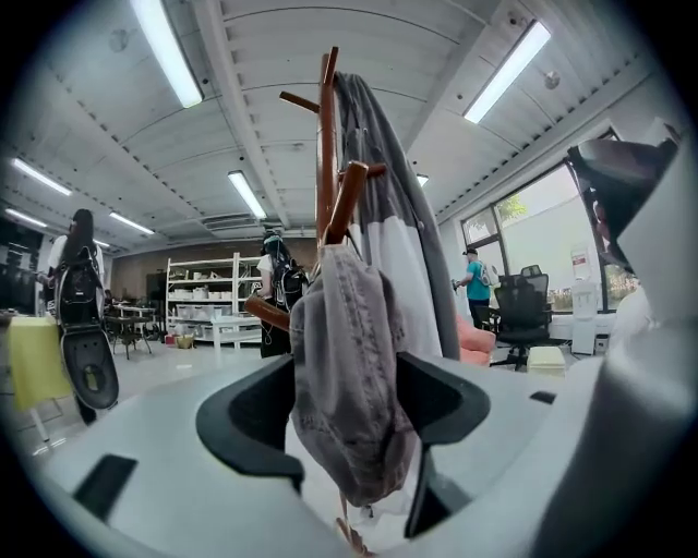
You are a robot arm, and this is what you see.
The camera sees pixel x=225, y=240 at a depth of 3.66 m.
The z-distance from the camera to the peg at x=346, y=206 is 0.13 m.
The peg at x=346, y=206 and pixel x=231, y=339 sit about 2.20 m from each other.
